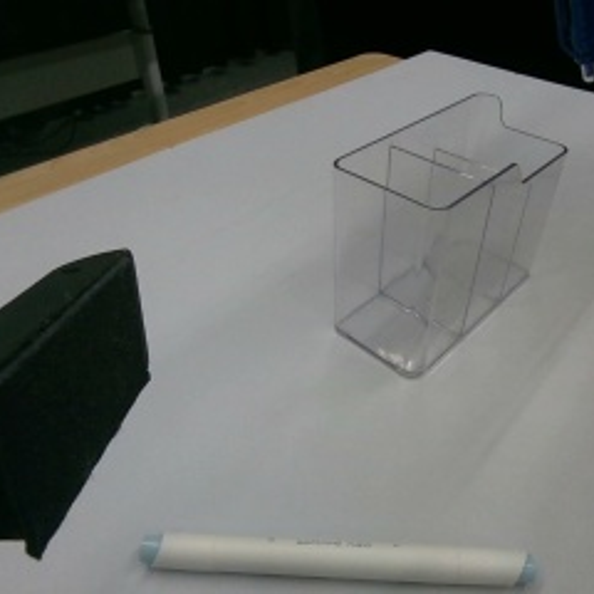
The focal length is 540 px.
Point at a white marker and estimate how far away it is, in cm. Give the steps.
Pixel: (419, 563)
Edges: (141, 550), (534, 569)
Size in the image = √((534 - 141)² + (569 - 550)²) = 393 px
True size ≈ 14.9 cm
Depth = focal length · true size / size in the image = 540 · 14.9 / 393 = 20.5 cm
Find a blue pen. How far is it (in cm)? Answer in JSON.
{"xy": [577, 35], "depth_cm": 23.1}
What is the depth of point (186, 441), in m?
0.250
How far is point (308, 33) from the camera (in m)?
1.759
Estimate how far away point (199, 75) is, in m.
2.423
